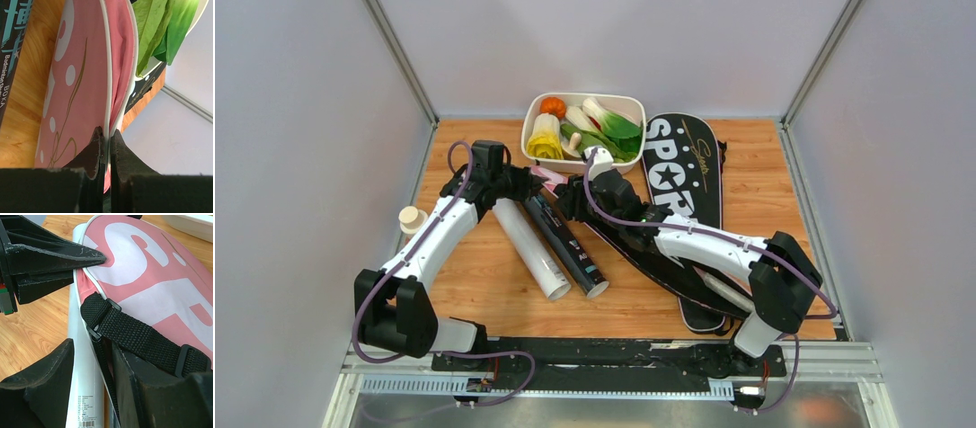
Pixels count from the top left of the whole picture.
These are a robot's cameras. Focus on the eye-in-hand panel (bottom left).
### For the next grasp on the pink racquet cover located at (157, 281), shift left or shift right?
Right.

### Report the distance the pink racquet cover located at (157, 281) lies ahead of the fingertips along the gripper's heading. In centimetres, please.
4.5 centimetres.

